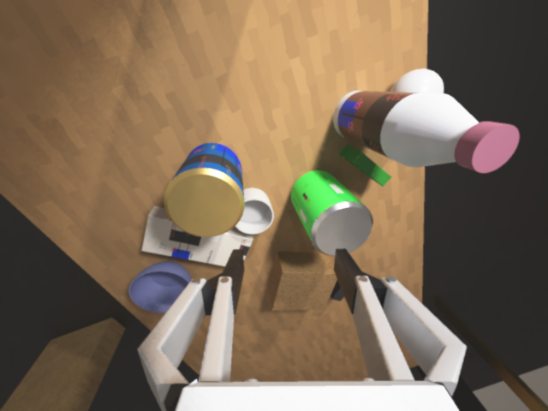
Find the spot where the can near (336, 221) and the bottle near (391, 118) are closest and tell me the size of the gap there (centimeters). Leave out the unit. 5.3
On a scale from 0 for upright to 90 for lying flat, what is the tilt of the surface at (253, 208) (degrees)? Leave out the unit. 90
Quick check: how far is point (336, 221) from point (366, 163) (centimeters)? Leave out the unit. 10.0
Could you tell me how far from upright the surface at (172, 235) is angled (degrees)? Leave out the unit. 90
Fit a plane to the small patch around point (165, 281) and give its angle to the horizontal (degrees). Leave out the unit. 0
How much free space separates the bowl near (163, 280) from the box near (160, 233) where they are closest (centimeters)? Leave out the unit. 1.5
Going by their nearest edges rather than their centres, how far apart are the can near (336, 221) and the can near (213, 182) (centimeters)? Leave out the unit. 7.8
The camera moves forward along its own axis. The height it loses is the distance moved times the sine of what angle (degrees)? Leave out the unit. 61
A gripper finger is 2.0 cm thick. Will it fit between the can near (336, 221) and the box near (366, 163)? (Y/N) Y
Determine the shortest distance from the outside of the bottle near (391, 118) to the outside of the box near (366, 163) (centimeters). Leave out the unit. 0.8
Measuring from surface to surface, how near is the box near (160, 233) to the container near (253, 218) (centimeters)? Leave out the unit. 1.5
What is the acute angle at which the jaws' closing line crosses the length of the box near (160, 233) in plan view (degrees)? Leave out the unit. 23
